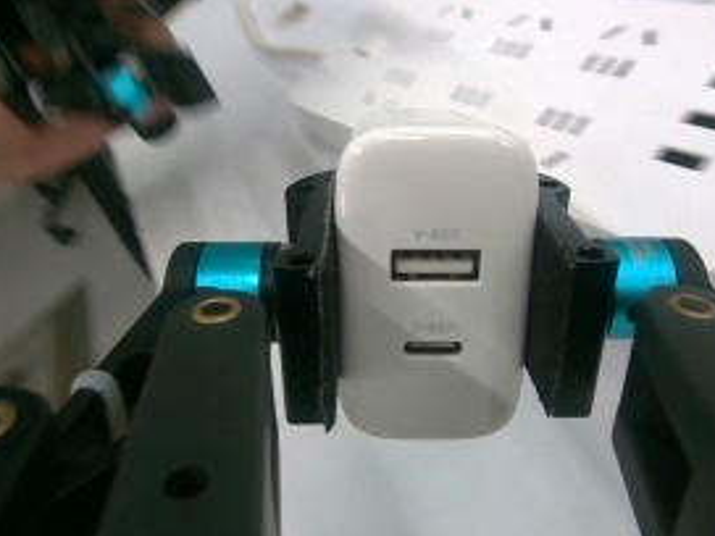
Tell me the distance from the viewpoint to point (392, 300). 0.098 m
Tell me the distance from the viewpoint to point (345, 64). 0.268 m
Tell me the distance from the viewpoint to point (74, 240). 2.087 m
Tell me the distance from the viewpoint to point (503, 64). 0.210 m
Tell me the distance from the viewpoint to point (645, 306). 0.073 m
Tell me the distance from the viewpoint to point (258, 358). 0.065 m
What's the depth of point (448, 93) in this frame? 0.218 m
